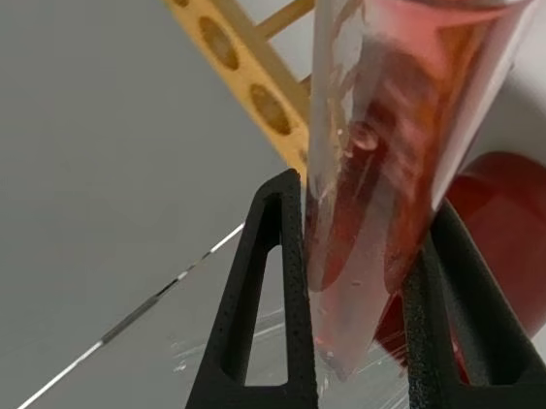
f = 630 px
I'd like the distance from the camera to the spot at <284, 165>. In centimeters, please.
45.0

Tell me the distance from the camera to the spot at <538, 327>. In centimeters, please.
25.7

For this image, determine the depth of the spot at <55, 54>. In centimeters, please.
41.2

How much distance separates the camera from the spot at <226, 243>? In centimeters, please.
43.5

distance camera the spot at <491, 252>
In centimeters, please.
24.7

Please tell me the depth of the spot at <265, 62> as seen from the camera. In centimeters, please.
21.3

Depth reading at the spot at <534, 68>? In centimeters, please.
23.4

